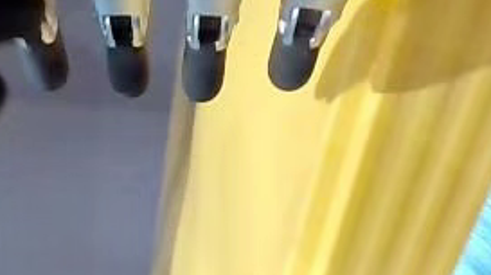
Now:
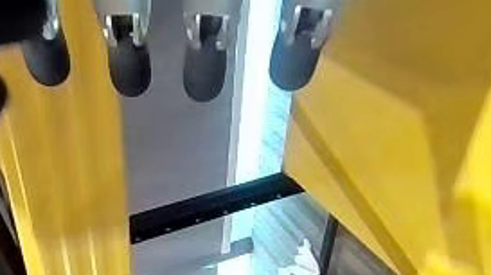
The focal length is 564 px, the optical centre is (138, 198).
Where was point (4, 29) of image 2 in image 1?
on the gripper
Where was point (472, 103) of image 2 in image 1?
out of view
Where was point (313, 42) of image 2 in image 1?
on the gripper
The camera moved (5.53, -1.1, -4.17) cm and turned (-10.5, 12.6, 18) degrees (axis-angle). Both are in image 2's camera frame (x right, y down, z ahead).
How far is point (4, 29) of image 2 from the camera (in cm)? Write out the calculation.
In image 1: it moves with the camera, so can't triangulate
Estimated depth ≈ 6.2 cm
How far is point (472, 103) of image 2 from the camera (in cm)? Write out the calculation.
In image 1: out of view, so can't triangulate
Estimated depth ≈ 57.8 cm
